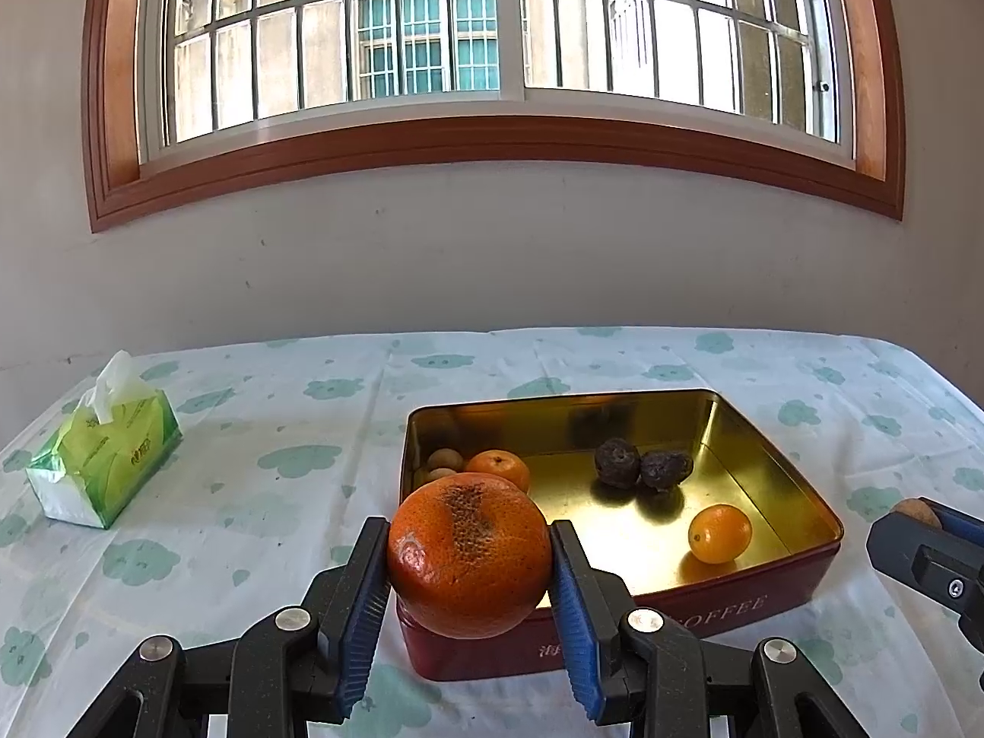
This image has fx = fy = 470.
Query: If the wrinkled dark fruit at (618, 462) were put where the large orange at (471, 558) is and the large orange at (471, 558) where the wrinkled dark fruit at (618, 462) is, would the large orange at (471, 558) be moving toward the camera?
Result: no
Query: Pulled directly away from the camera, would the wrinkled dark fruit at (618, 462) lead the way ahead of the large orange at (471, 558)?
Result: yes
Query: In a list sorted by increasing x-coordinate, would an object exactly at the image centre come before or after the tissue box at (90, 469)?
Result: after
